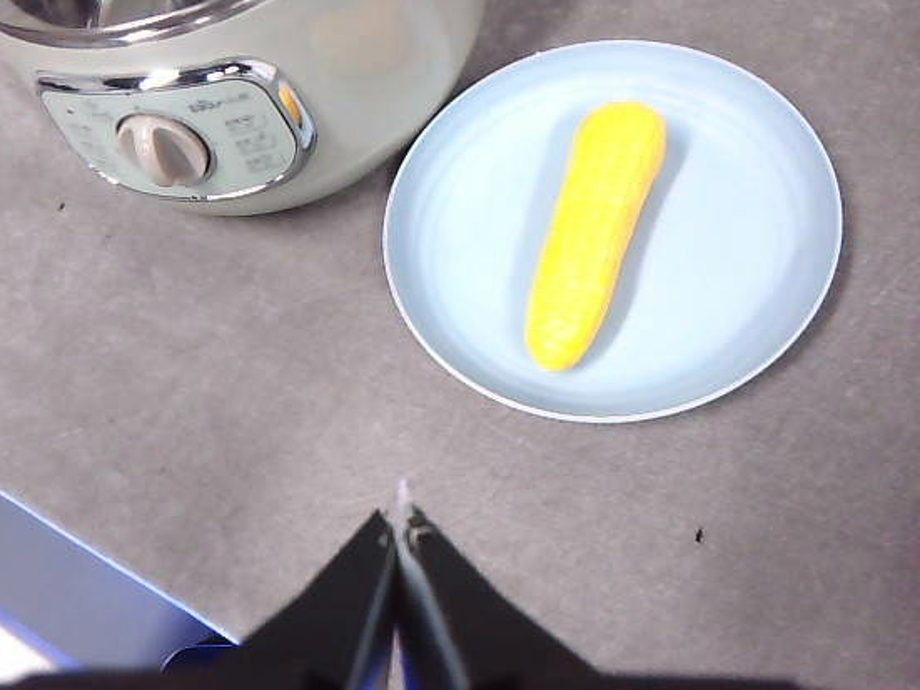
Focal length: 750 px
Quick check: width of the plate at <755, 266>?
In reality, the plate at <755, 266> is 8.0 inches wide.

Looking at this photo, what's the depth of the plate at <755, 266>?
From where the picture was taken, the plate at <755, 266> is about 13.6 inches away.

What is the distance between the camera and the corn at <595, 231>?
Seen from the camera, the corn at <595, 231> lies at a depth of 13.0 inches.

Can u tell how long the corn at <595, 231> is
The estimated length of the corn at <595, 231> is 5.2 inches.

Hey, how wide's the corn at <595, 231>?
The width across the corn at <595, 231> works out to 1.4 inches.

